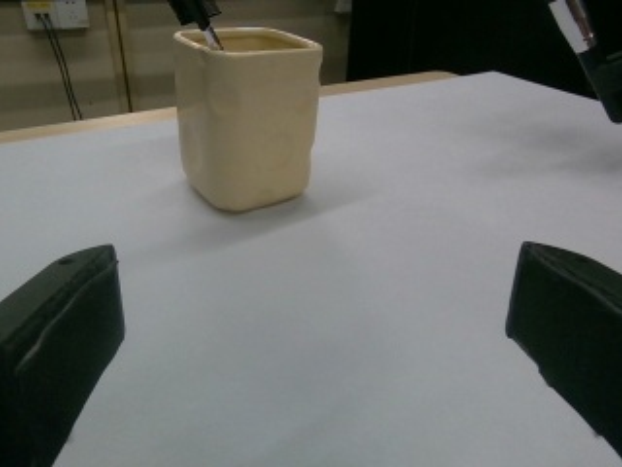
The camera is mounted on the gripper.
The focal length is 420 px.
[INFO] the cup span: 135 millimetres
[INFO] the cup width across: 96 millimetres
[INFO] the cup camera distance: 247 millimetres
